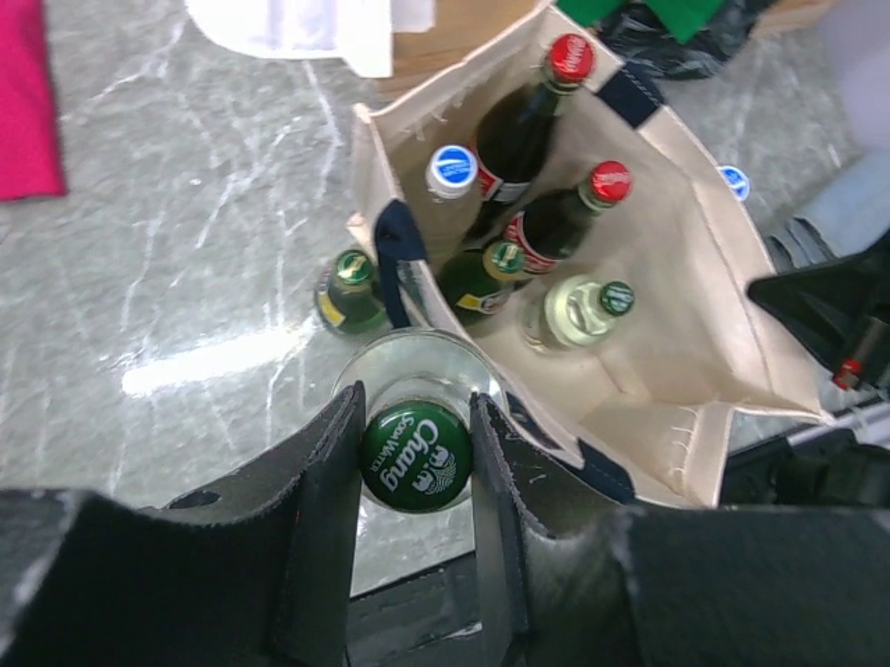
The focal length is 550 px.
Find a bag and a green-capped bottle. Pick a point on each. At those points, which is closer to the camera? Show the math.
Bag: at (644, 378), depth ~ 53.6 cm
Green-capped bottle: at (477, 278), depth ~ 42.6 cm
Compare the depths: 42.6 < 53.6
Closer to the camera: green-capped bottle
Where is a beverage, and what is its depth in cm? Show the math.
Pixel: (515, 132)
Edges: (483, 119), (548, 152)
Span in the image = sqrt((548 - 483)**2 + (152 - 119)**2) = 73 px
Actual span ~ 5.2 cm
Distance = focal length * actual span / span in the image = 550 * 5.2 / 73 = 39.2 cm
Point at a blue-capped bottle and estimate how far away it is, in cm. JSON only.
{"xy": [442, 195], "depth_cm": 37.8}
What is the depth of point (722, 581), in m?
0.03
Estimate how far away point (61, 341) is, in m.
0.50
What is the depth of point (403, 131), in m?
0.34
